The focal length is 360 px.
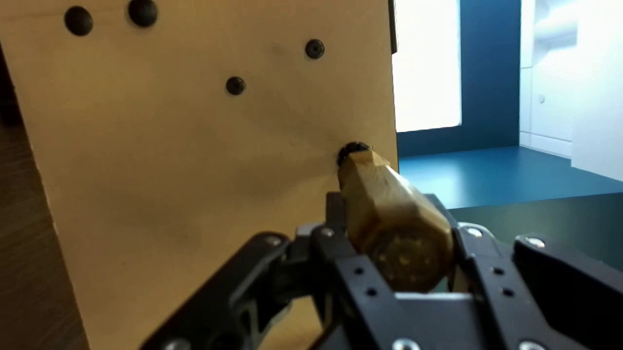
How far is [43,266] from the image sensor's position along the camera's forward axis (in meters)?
0.986

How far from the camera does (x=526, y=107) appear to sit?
3.220 metres

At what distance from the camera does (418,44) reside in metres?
3.297

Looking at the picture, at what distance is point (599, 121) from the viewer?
2.255m

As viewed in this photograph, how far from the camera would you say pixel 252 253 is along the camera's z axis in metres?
0.112

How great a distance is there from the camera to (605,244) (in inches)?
78.00

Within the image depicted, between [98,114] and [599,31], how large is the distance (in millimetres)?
2864

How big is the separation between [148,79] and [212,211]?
11.4cm

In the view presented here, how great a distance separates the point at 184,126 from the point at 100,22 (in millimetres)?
94

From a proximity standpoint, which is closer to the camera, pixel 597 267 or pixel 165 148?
pixel 597 267

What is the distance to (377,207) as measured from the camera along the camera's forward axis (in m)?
0.122

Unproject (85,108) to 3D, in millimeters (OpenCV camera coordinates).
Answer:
(-177, -52, 277)

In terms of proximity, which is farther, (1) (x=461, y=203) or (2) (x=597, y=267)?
(1) (x=461, y=203)

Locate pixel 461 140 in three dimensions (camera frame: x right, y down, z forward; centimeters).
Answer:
(142.9, -35.1, 347.9)

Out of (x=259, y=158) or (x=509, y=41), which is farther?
(x=509, y=41)

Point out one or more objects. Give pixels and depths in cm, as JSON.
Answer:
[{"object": "foosball side panel", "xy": [170, 170], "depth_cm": 28.9}, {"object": "handle", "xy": [394, 209], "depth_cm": 12.0}]

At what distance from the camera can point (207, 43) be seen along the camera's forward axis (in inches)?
10.41

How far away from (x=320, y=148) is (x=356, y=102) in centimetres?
4.5
